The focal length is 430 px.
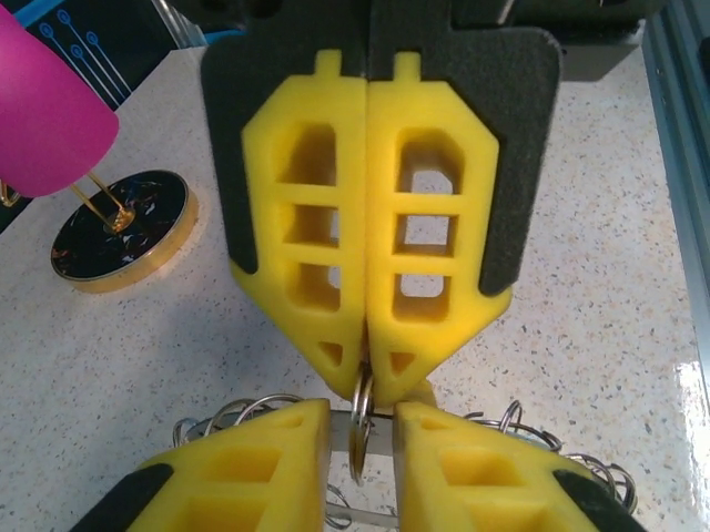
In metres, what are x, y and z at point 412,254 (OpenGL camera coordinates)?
(0.010, 0.002, -0.074)

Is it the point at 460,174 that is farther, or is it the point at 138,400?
the point at 138,400

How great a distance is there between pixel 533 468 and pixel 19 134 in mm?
300

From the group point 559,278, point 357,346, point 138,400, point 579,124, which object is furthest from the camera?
point 579,124

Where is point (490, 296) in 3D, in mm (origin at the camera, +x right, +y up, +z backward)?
(23, -5, -74)

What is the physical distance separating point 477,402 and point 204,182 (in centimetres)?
37.4

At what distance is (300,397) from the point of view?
11.55 inches

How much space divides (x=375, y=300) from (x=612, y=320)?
0.844 feet

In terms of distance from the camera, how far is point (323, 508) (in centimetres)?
8.0

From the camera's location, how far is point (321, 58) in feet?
0.207

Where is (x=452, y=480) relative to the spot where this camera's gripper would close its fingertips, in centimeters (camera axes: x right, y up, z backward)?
(1.5, -0.2, 2.1)

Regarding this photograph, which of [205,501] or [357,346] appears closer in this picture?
[205,501]

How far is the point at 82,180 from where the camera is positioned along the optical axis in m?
0.557

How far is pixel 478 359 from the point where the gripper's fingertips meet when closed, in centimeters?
20.7

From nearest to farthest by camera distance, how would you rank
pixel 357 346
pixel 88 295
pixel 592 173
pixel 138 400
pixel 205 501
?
pixel 205 501, pixel 357 346, pixel 138 400, pixel 592 173, pixel 88 295

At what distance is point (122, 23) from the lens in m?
0.677

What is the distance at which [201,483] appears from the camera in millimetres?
60

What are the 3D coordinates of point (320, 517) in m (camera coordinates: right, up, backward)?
(-0.006, -0.044, -0.075)

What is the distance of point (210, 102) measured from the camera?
0.226ft

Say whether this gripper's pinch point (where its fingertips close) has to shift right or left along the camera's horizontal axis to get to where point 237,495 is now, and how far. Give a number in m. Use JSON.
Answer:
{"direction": "left", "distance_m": 0.017}

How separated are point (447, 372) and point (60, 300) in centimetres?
38.1

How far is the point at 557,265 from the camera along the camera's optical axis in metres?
0.309

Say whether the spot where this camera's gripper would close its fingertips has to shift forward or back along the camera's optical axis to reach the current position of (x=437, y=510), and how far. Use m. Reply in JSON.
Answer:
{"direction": "back", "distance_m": 0.038}

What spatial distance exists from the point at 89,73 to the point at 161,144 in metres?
0.202

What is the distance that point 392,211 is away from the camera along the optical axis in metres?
0.070

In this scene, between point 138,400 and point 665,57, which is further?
point 665,57

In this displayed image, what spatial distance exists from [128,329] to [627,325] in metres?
0.387
